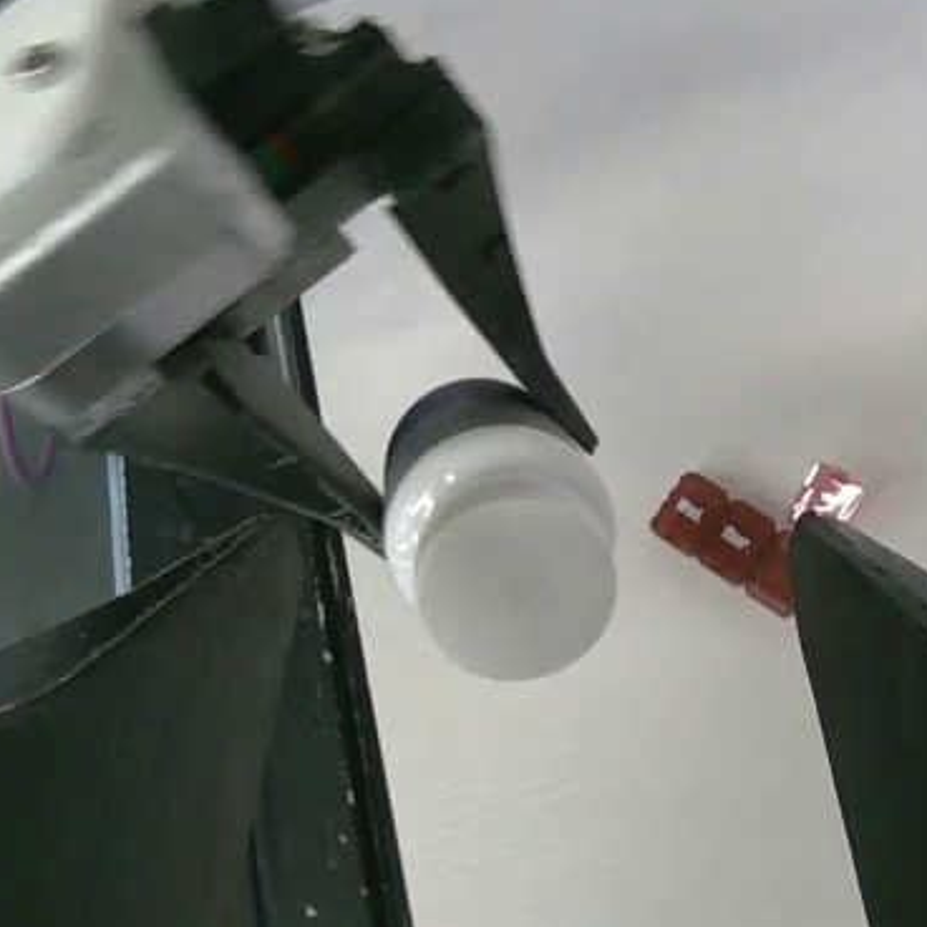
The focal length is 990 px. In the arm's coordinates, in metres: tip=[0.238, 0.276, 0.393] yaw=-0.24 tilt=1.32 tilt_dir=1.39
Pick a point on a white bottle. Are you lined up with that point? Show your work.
White bottle: pixel (502, 527)
Spot straight below the gripper: (598, 607)
Error right in the picture ≈ -0.015 m
Error up in the picture ≈ 0.013 m
Picture right, in the arm's axes = (cos(yaw), sin(yaw)) = (cos(-0.24), sin(-0.24)) = (0.971, -0.238)
Picture up, in the arm's axes = (-sin(yaw), cos(yaw)) = (0.238, 0.971)
Move = error right × picture right + error up × picture up = -0.015 × (0.971, -0.238) + 0.013 × (0.238, 0.971) = (-0.011, 0.016) m
Goal = tip + move = (0.238, 0.276) + (-0.011, 0.016) = (0.227, 0.292) m
Length of the move = √((-0.011)² + 0.016²) = 0.019 m
Lined up (within 0.02 m)? 0.019 < 0.02, so yes
